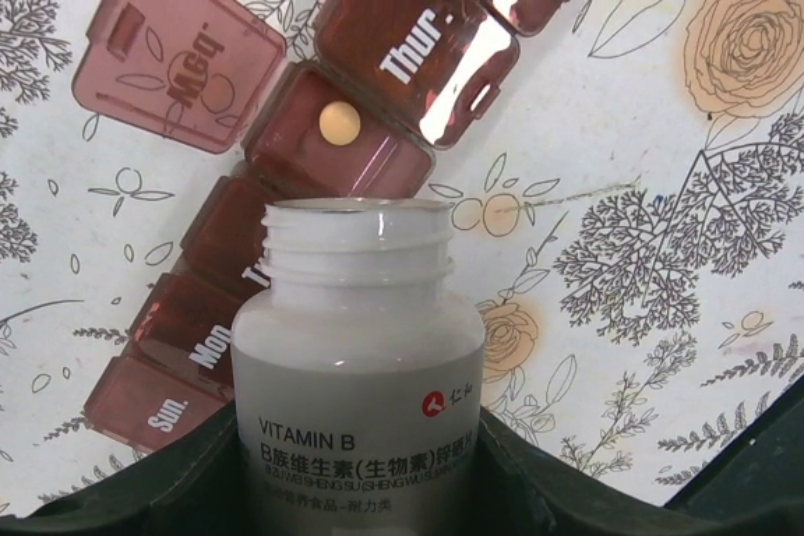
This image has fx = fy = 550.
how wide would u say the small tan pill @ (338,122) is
Close to 0.010 meters.
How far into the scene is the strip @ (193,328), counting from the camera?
Roughly 0.148 meters from the viewpoint.
